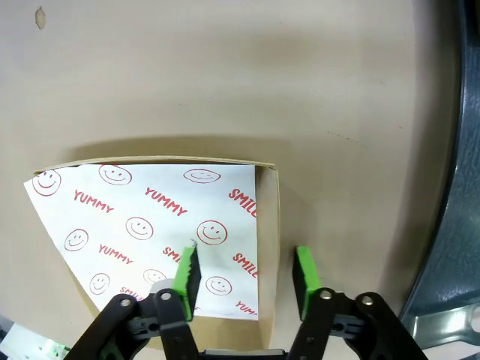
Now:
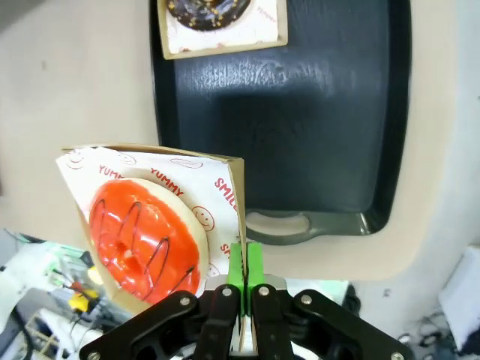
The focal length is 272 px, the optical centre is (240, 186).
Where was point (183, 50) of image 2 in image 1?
out of view
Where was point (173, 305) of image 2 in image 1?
on the gripper
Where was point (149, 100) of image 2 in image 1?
[388, 123]
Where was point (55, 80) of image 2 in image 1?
[70, 50]
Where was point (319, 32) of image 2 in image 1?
out of view
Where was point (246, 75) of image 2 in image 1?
out of view
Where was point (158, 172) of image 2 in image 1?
moved
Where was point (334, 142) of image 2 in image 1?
out of view
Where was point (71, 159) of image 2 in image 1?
moved
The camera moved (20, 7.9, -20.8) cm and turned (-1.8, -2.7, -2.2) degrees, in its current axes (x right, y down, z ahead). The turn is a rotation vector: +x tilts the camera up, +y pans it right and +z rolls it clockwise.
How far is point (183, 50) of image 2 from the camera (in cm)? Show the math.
Same point in image 1: out of view, so can't triangulate
Depth by eye ≈ 26.9 cm
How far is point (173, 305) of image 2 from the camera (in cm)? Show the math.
Same point in image 1: it moves with the camera, so can't triangulate
Depth by eye ≈ 9.2 cm
